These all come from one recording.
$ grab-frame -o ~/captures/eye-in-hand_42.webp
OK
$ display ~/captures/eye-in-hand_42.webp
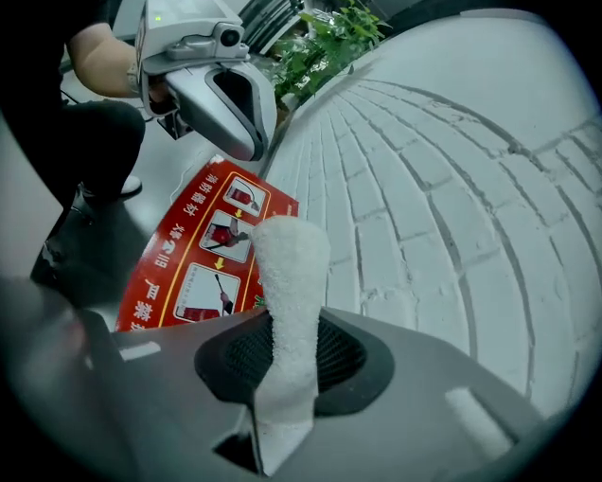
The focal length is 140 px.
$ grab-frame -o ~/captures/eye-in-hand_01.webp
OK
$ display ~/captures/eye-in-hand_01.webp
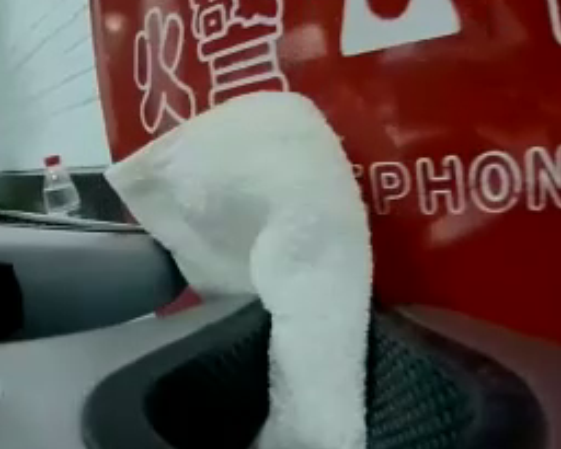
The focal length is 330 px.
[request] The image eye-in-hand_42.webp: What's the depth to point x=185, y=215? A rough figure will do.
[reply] 15 cm
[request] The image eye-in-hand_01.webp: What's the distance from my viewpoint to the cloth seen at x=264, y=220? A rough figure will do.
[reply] 10 cm
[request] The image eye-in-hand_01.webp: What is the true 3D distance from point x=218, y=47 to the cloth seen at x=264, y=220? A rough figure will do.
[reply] 7 cm
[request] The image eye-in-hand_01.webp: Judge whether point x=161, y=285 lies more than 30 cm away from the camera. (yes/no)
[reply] No
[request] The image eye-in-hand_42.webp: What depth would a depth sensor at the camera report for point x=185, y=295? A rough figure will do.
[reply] 12 cm
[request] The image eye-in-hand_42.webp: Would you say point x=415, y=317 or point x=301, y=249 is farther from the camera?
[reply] Point x=415, y=317
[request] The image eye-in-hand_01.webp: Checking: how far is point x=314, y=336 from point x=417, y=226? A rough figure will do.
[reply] 4 cm
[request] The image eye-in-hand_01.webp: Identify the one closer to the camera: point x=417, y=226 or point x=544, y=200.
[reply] Point x=544, y=200
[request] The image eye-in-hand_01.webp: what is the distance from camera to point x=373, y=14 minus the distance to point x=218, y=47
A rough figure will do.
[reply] -3 cm
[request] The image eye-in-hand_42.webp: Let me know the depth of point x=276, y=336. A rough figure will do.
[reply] 8 cm
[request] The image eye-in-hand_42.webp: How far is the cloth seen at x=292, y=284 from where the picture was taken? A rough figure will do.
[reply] 9 cm
